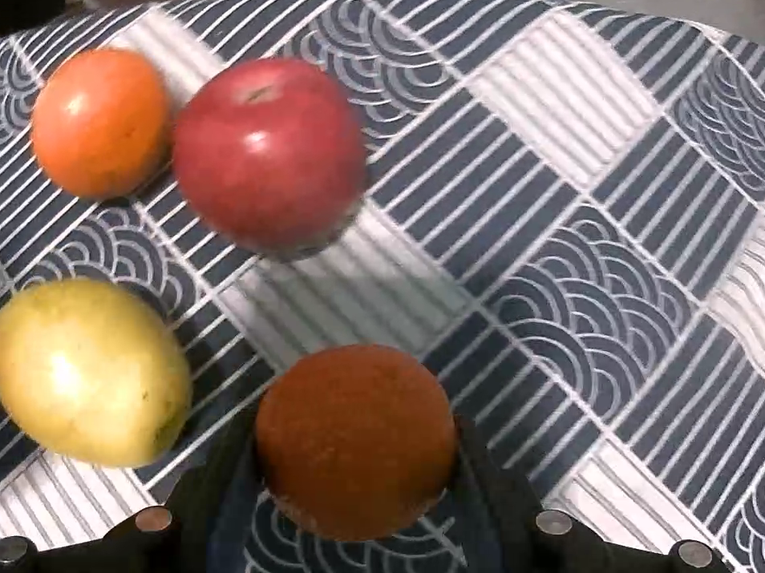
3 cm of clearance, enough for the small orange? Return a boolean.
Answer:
False
